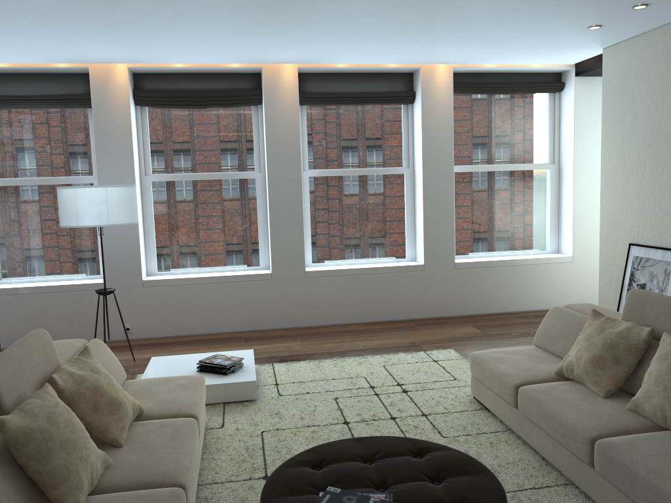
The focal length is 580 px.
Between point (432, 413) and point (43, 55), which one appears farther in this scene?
point (43, 55)

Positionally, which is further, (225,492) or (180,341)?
(180,341)

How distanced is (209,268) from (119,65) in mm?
2450

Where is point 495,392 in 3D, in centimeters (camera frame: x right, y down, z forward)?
(109, 96, 394)

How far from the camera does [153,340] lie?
21.3 feet

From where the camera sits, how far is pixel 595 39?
570 cm

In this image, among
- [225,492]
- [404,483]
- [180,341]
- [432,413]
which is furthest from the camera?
[180,341]

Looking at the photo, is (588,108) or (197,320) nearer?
(197,320)

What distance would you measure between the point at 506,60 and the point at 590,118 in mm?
1499

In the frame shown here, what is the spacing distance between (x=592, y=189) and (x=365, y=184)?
287 centimetres

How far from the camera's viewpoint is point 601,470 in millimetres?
2784

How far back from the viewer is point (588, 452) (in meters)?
2.90

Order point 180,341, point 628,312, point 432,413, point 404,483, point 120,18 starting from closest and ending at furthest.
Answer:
point 404,483, point 628,312, point 432,413, point 120,18, point 180,341

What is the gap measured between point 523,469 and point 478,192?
15.3 feet

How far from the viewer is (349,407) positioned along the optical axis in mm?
4287

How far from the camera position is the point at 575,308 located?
431 cm

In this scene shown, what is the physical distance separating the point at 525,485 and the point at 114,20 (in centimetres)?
436

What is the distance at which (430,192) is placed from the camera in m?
6.97

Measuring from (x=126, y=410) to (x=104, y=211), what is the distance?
267cm

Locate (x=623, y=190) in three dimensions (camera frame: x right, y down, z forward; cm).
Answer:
(293, -62, 590)

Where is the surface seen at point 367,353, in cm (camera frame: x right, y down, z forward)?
(31, 101, 574)

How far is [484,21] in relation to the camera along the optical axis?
494cm

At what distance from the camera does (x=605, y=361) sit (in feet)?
11.2
